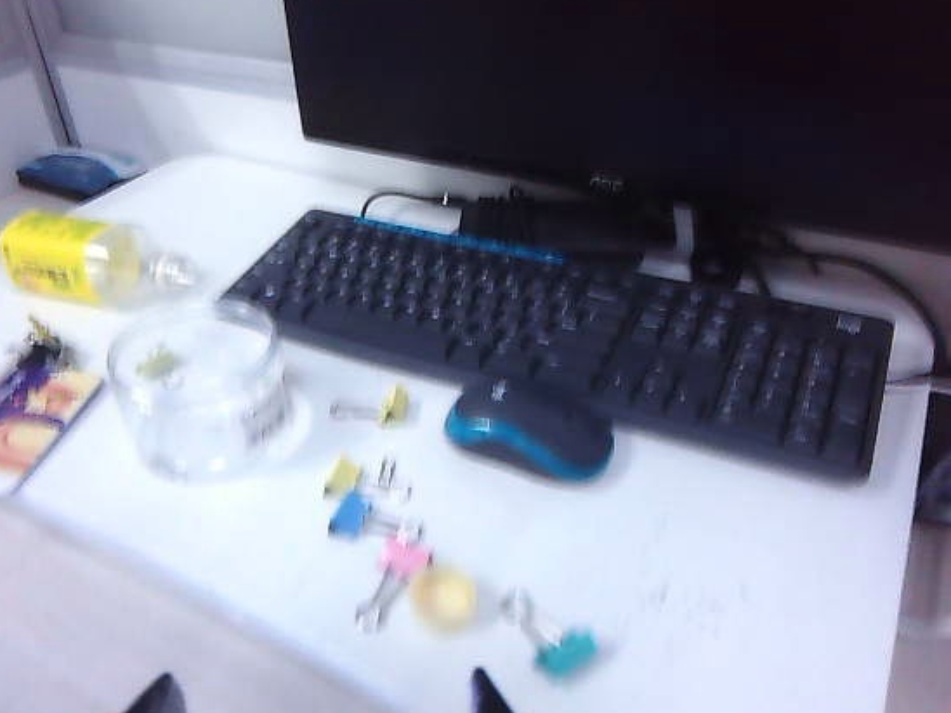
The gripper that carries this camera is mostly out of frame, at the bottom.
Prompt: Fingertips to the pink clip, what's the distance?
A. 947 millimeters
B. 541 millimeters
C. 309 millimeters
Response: C

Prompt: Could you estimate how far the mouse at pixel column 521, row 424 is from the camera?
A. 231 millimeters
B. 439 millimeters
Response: B

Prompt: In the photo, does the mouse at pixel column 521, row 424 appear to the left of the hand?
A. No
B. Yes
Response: A

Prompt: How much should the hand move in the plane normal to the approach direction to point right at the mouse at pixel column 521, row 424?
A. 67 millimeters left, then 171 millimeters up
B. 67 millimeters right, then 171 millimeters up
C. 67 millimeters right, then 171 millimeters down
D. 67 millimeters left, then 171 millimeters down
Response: C

